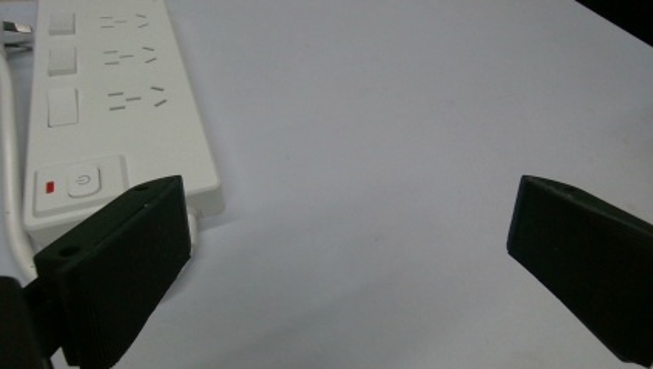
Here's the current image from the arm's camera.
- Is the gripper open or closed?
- The gripper is open, with a wide gap between its two jaws.
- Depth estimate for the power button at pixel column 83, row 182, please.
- Approx. 16 cm.
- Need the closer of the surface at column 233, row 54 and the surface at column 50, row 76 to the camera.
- The surface at column 50, row 76.
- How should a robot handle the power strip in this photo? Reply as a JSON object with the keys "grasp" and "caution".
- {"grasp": "Hold the body firmly by its long sides, keeping clear of the switches.", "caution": "Avoid pulling on the cord or poking anything into the sockets."}
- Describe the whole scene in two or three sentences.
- A white power strip with sockets, switches and a power button lies on the left side of a plain, pale surface. Two dark gripper jaws reach in from the left and right edges of the view. The surface between the jaws is mostly empty.
